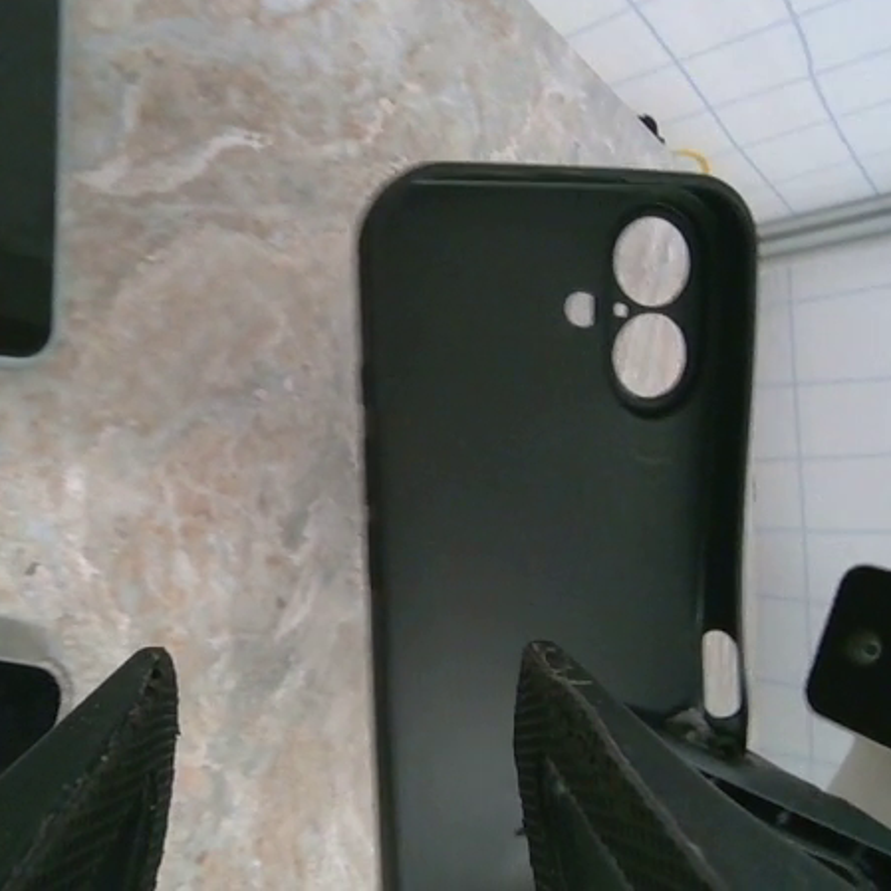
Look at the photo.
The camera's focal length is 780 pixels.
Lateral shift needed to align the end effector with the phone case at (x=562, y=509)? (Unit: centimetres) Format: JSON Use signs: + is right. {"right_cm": 4.0}
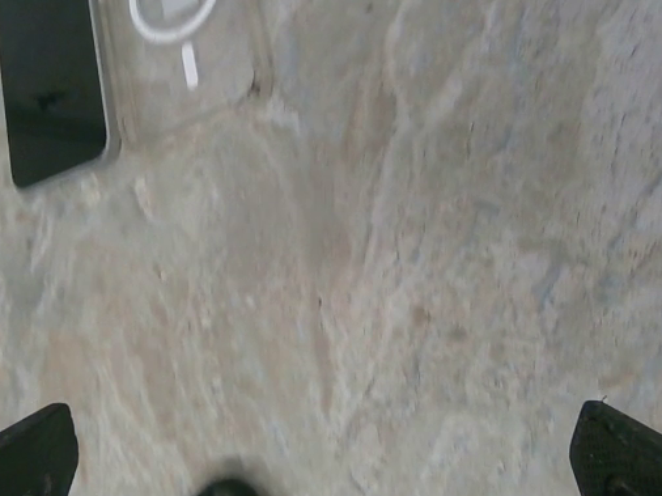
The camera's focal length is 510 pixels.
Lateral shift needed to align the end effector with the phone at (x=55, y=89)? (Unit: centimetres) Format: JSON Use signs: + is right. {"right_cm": -13.4}
